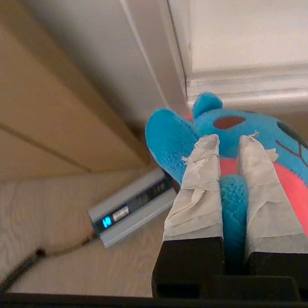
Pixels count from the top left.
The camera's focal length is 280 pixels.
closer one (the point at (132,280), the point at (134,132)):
the point at (132,280)
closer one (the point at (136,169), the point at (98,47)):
the point at (98,47)
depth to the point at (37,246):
0.784 metres
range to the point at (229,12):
0.766 metres
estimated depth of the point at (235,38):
0.738 metres
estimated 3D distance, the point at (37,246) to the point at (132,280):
0.275 metres
